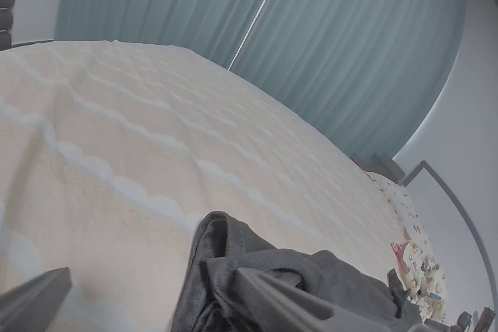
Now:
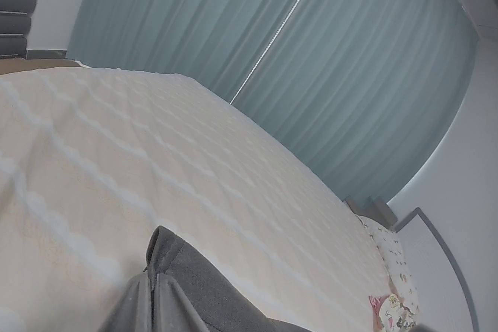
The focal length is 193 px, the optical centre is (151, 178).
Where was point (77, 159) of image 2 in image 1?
[102, 111]
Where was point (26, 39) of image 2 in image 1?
[9, 34]
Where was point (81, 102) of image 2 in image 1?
[90, 66]
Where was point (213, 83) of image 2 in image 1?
[207, 52]
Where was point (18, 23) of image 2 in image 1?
[0, 19]
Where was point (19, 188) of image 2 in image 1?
[47, 138]
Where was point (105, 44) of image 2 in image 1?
[91, 27]
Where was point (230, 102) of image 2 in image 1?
[228, 68]
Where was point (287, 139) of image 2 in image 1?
[288, 101]
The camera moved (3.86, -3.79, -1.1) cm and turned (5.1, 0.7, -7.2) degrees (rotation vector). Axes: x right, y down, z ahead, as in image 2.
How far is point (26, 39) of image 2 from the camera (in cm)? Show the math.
Same point in image 1: (9, 34)
Lens distortion: too large to triangulate
Depth ≈ 126.5 cm
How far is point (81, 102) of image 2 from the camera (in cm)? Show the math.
Same point in image 1: (90, 66)
Lens distortion: too large to triangulate
Depth ≈ 30.7 cm
